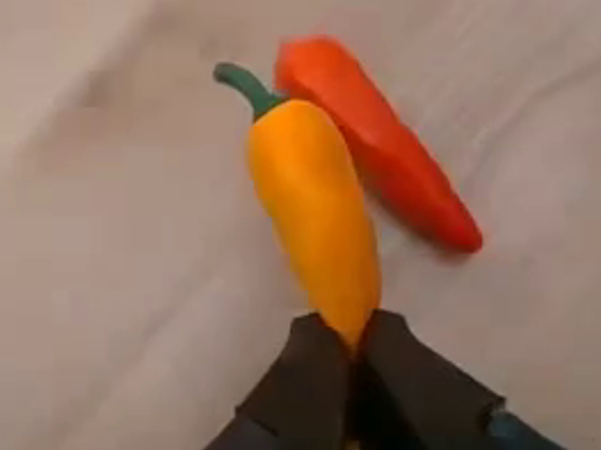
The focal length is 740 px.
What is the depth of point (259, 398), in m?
0.078
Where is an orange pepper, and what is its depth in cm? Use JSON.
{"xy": [316, 213], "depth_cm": 12.5}
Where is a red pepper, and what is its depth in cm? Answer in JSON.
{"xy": [380, 147], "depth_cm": 13.0}
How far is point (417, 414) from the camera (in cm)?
7.4
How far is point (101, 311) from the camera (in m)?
0.135
